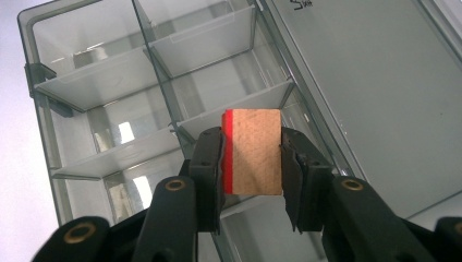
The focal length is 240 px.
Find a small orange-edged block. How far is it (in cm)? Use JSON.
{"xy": [251, 126], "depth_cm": 8.3}
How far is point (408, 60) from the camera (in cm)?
15.9
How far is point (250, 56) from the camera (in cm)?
16.8
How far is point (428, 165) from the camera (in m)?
0.141
